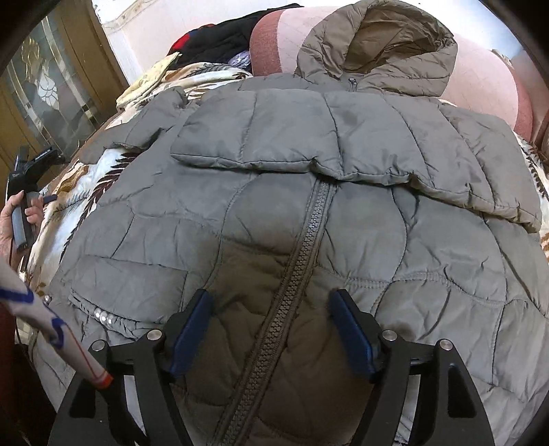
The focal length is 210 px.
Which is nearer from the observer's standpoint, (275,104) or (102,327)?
(102,327)

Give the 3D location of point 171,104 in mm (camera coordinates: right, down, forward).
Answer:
(-160, -212, 261)

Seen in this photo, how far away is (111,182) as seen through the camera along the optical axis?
247 mm

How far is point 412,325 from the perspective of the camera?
0.283ft

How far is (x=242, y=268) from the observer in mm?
120

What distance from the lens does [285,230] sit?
0.426ft

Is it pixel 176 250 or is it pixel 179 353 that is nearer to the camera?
pixel 179 353

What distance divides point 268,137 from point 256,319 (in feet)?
0.419

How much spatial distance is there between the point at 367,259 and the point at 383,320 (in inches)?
1.49

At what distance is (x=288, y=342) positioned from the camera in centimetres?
9.4

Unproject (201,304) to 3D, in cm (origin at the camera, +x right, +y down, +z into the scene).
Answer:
(-3.3, 3.2, 9.0)

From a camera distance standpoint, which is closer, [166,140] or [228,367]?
[228,367]

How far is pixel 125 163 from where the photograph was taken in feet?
0.878

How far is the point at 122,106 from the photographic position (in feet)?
1.730

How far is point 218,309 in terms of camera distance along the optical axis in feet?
0.351

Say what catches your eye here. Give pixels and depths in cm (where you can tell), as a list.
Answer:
- pink cushion (480, 82)
- leaf-print blanket (85, 185)
- grey jacket (274, 213): 13.9 cm

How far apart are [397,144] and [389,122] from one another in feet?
0.076

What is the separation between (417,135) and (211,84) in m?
0.499
